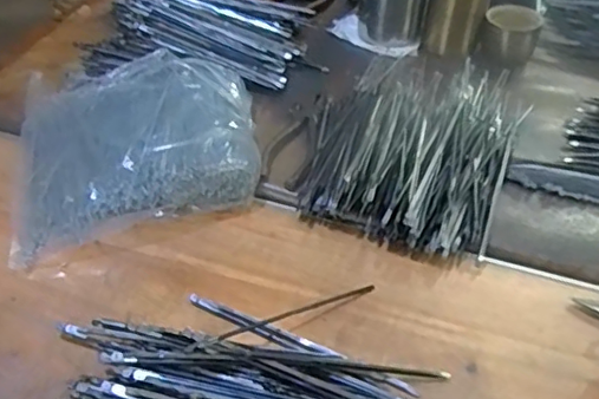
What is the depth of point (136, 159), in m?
0.607
